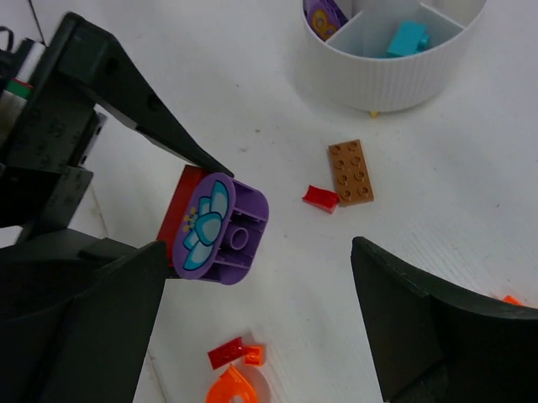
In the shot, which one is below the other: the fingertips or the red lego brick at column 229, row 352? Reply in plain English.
The red lego brick at column 229, row 352 appears below the fingertips in the shot.
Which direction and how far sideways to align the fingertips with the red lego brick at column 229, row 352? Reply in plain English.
Compared with the fingertips, the red lego brick at column 229, row 352 sits off to the side by 1.2 in to the left.
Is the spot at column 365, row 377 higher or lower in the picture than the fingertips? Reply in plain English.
In the picture, the spot at column 365, row 377 appears lower than the fingertips.
